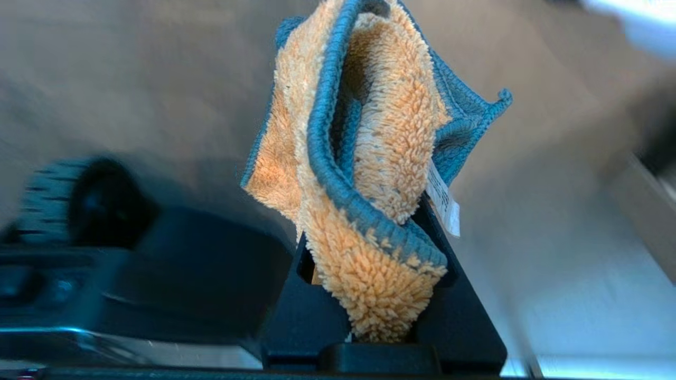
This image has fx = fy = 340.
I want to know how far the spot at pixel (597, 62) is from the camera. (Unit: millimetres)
roughly 360 mm
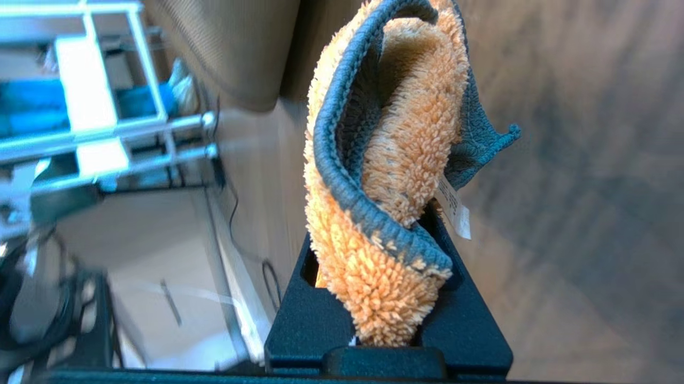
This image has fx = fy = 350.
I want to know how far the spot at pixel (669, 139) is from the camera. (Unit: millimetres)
roughly 154 mm
